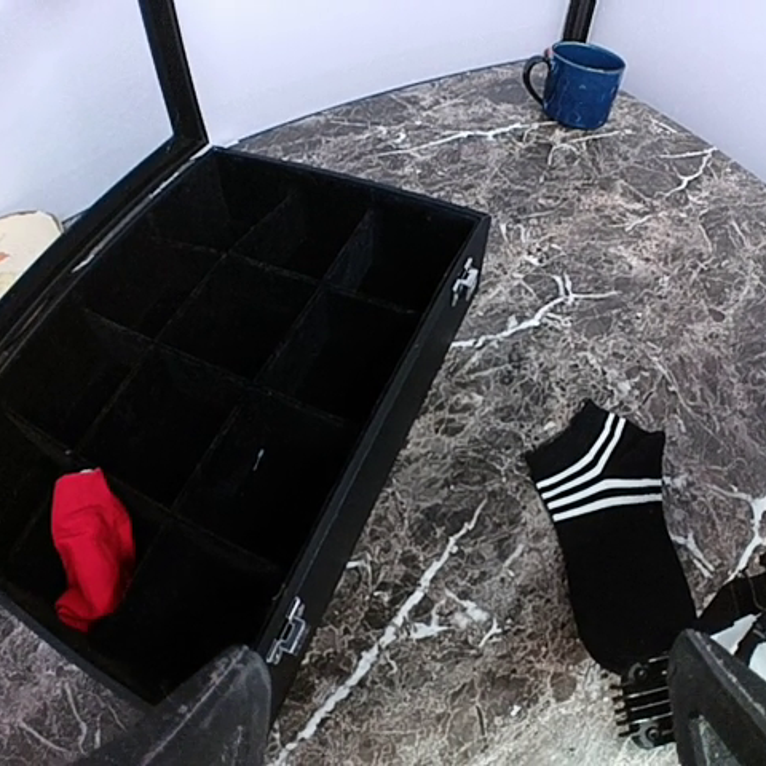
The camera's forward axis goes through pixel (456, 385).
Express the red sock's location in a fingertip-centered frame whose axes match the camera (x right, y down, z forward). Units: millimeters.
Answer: (-194, 27, 145)
